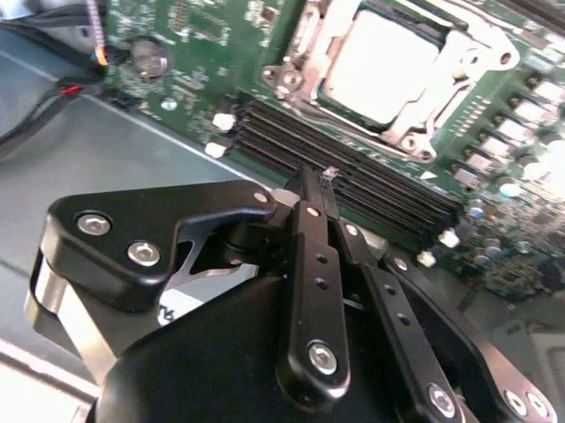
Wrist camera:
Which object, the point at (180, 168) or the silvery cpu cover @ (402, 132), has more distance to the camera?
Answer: point at (180, 168)
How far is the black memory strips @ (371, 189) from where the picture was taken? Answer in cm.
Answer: 20.9
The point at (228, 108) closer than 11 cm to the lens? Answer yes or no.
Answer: no
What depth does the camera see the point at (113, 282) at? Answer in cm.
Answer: 6.6
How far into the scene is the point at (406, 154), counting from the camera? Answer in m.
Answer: 0.187
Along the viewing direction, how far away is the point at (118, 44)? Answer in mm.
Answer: 200
